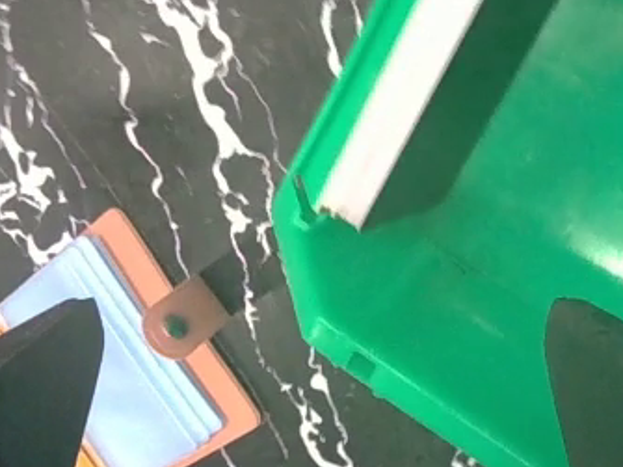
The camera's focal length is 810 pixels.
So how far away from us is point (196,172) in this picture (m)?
0.306 meters
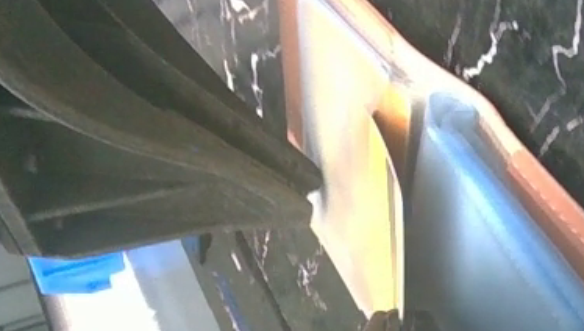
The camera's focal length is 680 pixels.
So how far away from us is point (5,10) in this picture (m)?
0.148 meters
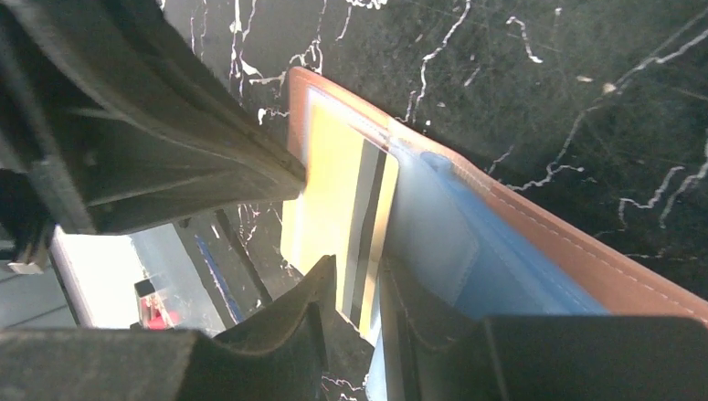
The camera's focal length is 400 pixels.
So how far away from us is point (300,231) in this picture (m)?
0.203 meters
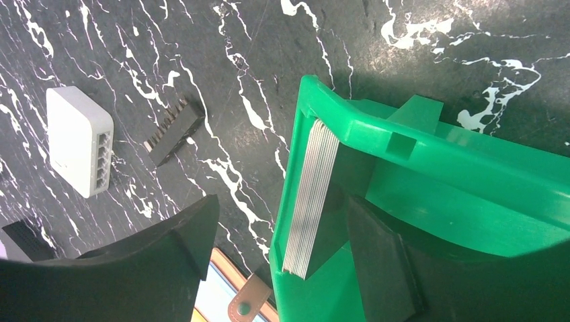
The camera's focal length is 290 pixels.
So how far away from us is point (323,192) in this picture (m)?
0.125 meters
